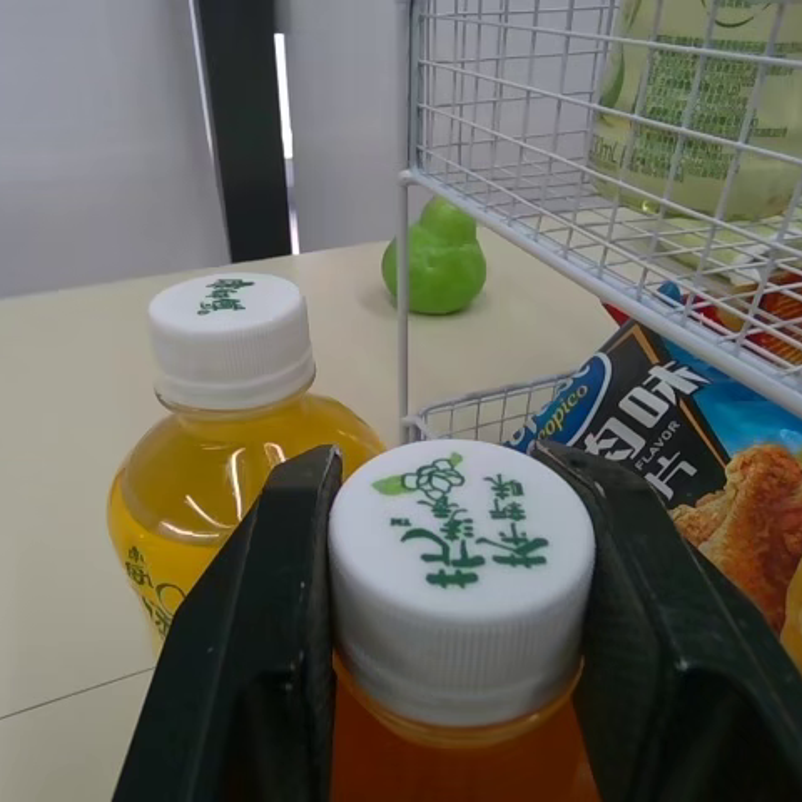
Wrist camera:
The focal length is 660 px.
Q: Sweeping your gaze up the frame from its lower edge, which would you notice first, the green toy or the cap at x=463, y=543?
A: the cap
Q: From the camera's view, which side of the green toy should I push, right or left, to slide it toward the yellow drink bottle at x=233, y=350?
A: right
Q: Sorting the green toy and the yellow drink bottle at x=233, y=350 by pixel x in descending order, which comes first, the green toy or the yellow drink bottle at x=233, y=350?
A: the green toy
